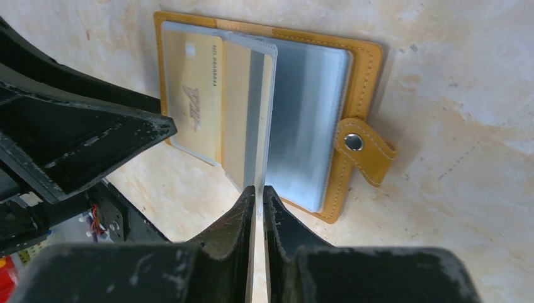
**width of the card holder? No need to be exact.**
about 90 mm

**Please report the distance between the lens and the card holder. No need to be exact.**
about 152 mm

